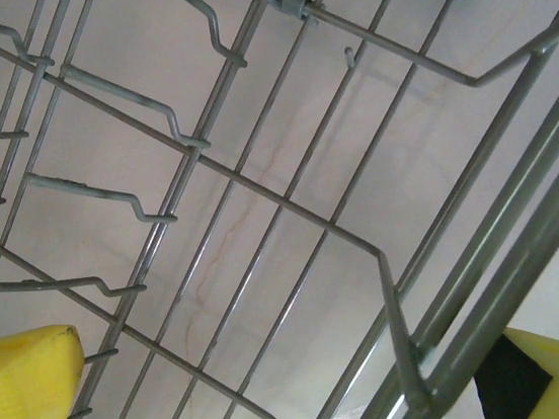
> Work out how far point (165, 167) is from the camera's viewpoint. Use centimetres. Just the number.
24.4
> Work out how far point (102, 206) is from the camera's viewpoint. Use centimetres. Just the number.
25.6
> Work out how far point (299, 87) is from the camera's viewpoint. Use centimetres. Just the number.
22.2
> Work out how far point (138, 143) is from the camera's viewpoint. Use centimetres. Just the number.
24.6
